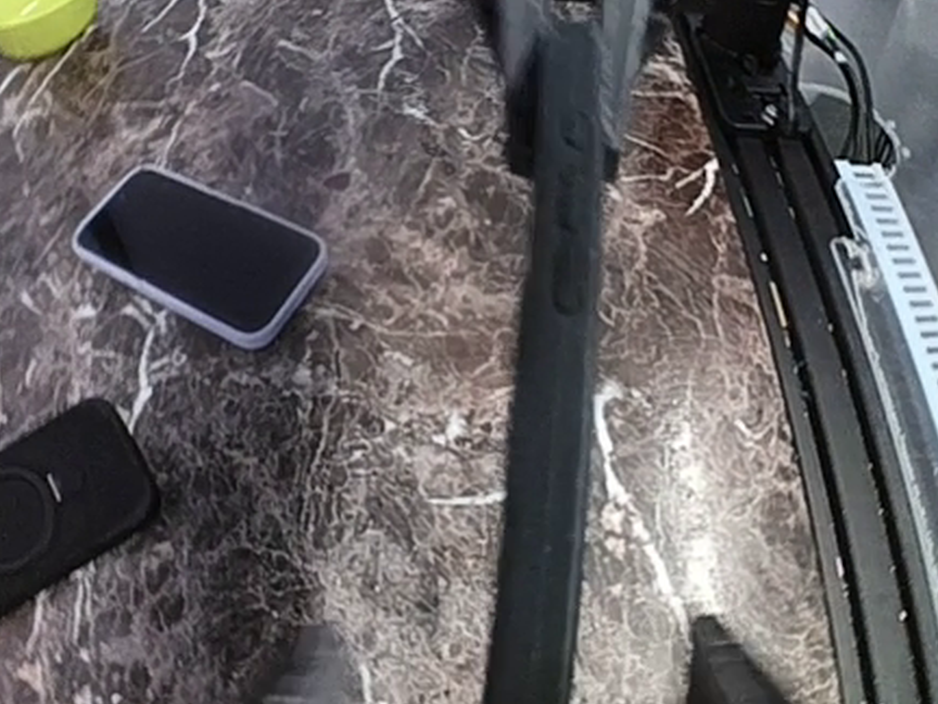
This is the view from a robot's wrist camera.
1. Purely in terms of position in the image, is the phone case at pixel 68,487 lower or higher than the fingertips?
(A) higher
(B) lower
(A) higher
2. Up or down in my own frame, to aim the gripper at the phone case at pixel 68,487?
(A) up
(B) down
(B) down
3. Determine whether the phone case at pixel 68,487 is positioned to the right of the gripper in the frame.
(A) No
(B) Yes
(A) No
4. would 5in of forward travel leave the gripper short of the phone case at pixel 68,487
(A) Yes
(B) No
(A) Yes
